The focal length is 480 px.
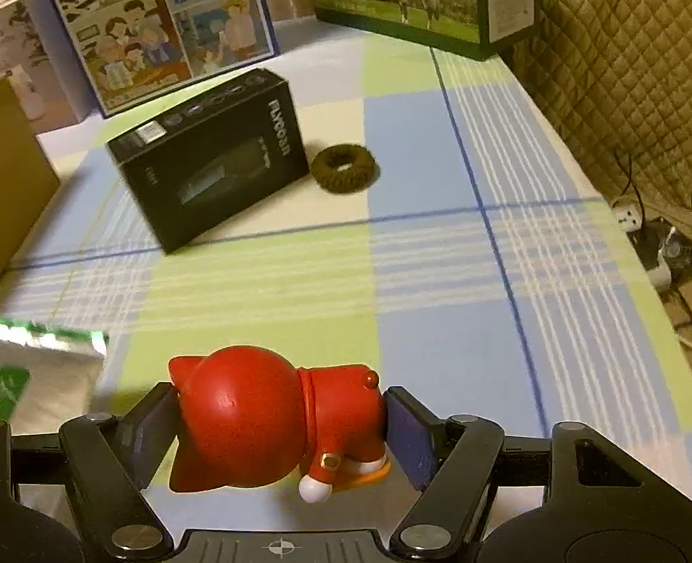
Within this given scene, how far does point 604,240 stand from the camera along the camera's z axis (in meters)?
0.282

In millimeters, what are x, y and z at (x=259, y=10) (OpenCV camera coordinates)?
(-91, -309, 495)

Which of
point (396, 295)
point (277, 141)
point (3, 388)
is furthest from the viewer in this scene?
point (277, 141)

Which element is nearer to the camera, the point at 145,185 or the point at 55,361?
the point at 55,361

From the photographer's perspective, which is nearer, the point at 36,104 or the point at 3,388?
the point at 3,388

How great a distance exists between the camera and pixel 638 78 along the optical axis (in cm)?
61.8

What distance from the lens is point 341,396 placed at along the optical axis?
0.430 feet

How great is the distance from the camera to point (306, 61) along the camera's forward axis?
0.518m

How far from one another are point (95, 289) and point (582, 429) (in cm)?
32.2

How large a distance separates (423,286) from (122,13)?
43.1 centimetres

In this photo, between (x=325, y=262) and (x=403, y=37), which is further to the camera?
(x=403, y=37)

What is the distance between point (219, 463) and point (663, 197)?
2.907ft

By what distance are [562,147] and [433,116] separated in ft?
0.375

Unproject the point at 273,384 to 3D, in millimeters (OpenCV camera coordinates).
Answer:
(-18, 27, 124)

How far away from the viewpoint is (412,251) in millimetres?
300

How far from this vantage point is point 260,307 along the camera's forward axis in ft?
0.939

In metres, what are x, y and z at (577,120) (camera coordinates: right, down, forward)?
(0.359, -0.240, 0.665)

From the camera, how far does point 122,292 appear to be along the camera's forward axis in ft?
1.016

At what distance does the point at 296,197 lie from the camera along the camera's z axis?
35.1cm

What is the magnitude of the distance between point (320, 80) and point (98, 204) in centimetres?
25.4

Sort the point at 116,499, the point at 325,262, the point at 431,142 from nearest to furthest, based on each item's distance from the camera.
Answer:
the point at 116,499, the point at 325,262, the point at 431,142

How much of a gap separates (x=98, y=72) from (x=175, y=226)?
0.960 ft

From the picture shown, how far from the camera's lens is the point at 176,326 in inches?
11.15
